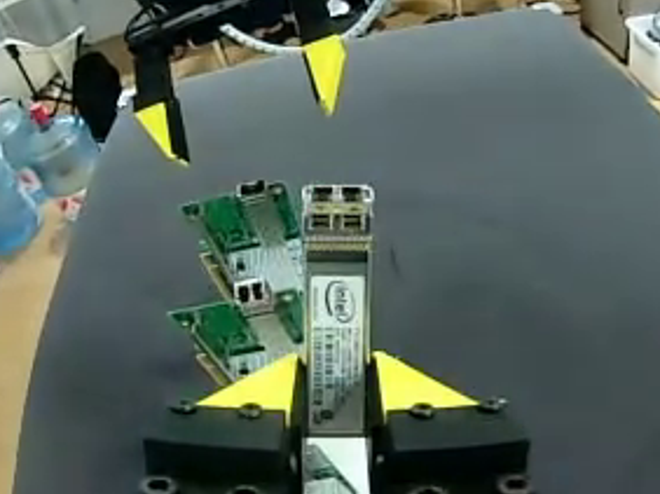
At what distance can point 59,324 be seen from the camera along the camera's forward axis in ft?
1.421

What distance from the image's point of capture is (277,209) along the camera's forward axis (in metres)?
0.283

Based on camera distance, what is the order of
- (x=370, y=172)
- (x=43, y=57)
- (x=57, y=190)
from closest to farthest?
(x=370, y=172)
(x=57, y=190)
(x=43, y=57)

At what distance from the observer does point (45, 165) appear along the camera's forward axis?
1.455 metres

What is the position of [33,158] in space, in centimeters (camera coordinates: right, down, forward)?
(-101.4, -26.9, 144.6)

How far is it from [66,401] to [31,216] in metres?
1.643

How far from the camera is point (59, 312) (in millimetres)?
443

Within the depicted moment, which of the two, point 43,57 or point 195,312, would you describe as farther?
point 43,57

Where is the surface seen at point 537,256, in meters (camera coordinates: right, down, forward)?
(0.171, 0.012, 0.384)

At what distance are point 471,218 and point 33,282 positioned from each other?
5.435 feet

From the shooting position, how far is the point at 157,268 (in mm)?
459

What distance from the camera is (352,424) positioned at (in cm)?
11.6

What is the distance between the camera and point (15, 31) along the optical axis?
232.1cm

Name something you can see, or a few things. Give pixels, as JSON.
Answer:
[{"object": "optical module", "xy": [333, 282]}]

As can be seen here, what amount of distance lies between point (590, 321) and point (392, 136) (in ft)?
0.937

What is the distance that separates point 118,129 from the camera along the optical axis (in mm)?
647

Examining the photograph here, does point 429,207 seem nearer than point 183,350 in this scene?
No

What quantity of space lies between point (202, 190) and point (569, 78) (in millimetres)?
455
